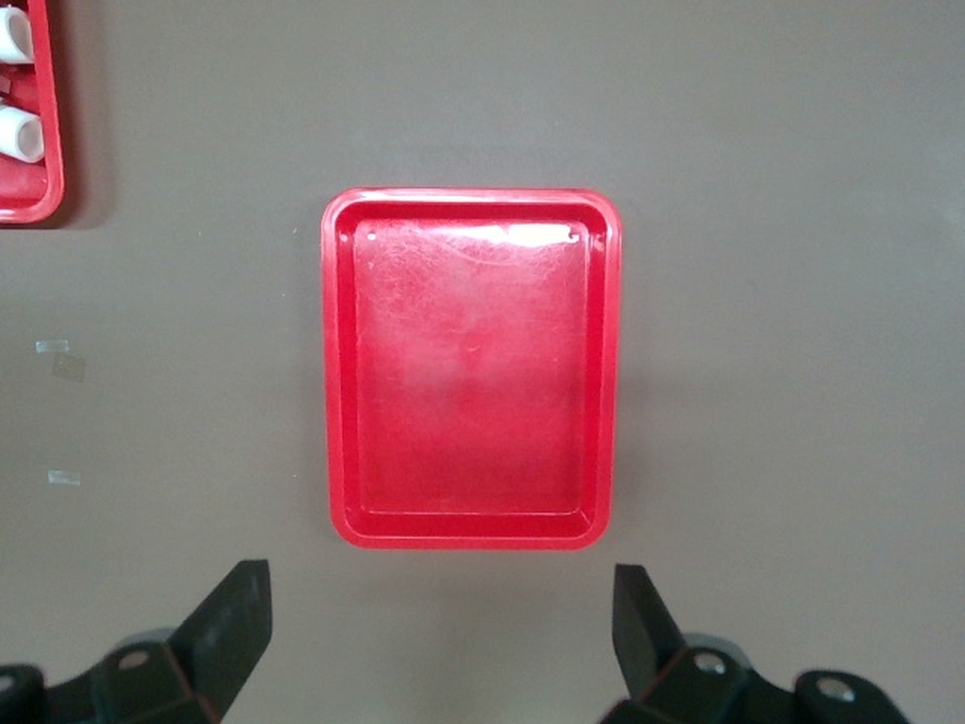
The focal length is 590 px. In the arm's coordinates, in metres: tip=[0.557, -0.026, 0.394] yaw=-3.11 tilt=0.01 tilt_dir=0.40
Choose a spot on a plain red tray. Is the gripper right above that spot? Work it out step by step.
Plain red tray: pixel (471, 376)
Spot straight below the gripper: (474, 377)
Gap right in the image: about -0.003 m
Gap up in the image: about 0.001 m
Image right, in the arm's axes = (cos(yaw), sin(yaw)) = (cos(-3.11), sin(-3.11)) = (-1.000, -0.032)
Image up, in the arm's axes = (-sin(yaw), cos(yaw)) = (0.032, -1.000)
Move = gap right * image right + gap up * image up = -0.003 * (-1.000, -0.032) + 0.001 * (0.032, -1.000) = (0.003, -0.001) m
New position = tip + move = (0.557, -0.026) + (0.003, -0.001) = (0.560, -0.027) m
Length of the move = sqrt(0.003^2 + (-0.001)^2) = 0.003 m
Lined up (within 0.02 m)? 0.003 < 0.02, so yes
